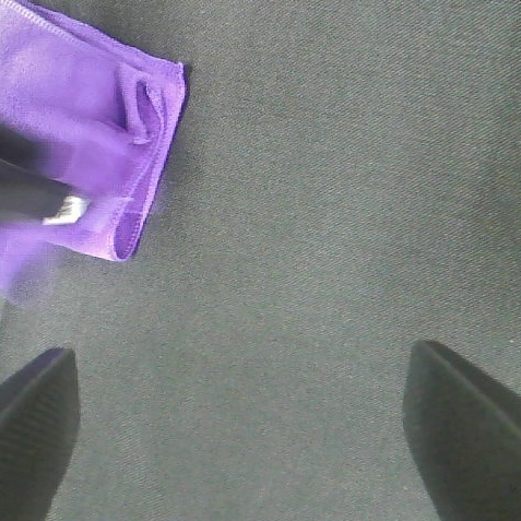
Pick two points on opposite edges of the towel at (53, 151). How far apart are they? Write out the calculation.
True size ≈ 19.5 cm
Edge pixels: (4, 292), (96, 29)
Size in the image = sqrt((96 - 4)^2 + (292 - 29)^2) = 279 px
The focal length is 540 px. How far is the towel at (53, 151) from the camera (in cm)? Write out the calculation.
Distance = focal length * true size / size in the image = 540 * 19.5 / 279 = 37.7 cm
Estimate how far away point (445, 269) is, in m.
0.33
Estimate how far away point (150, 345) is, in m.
0.37
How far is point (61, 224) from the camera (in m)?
0.36
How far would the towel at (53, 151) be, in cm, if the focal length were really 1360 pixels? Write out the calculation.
Distance = focal length * true size / size in the image = 1360 * 19.5 / 279 = 95.1 cm
